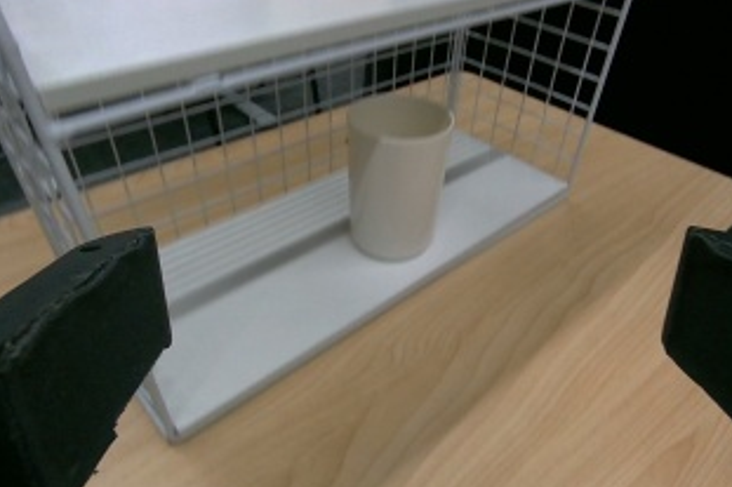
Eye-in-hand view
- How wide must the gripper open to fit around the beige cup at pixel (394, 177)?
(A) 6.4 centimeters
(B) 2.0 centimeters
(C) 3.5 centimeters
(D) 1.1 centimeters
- A
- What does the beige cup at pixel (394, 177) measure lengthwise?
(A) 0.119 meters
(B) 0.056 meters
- A
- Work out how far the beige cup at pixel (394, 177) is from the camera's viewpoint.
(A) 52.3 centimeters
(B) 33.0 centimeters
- B
